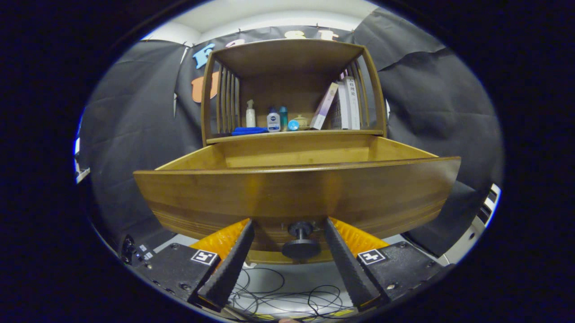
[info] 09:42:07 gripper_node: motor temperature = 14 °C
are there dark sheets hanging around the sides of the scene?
yes, dark sheets hang on both sides.
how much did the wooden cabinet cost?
i can't tell its price from a photo.
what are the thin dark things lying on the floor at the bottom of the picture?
black cables
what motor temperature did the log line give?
14 °c
Give me the direct distance from the point at 403,216 to the point at 388,182. Measure in mm.
95mm
